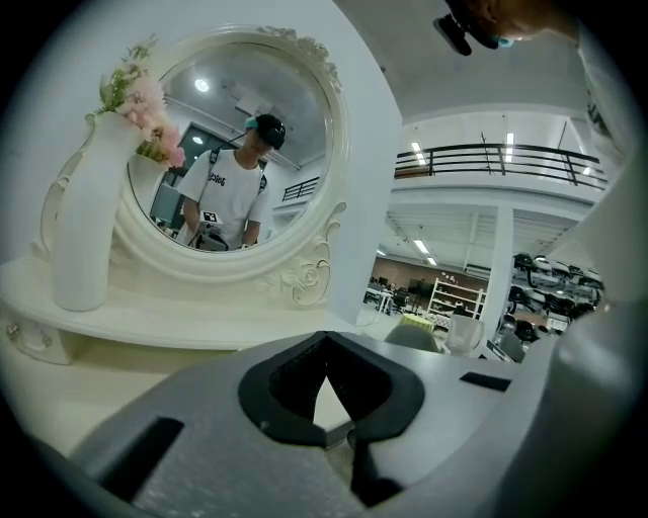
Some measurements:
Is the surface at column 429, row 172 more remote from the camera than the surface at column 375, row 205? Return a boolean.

true

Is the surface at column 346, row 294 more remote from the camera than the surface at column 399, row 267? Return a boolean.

false

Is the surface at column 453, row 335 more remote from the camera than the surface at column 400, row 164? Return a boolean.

false

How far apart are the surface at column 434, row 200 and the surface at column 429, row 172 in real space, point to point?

Just about 69 cm.

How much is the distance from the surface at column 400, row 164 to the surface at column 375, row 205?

316 cm or so.

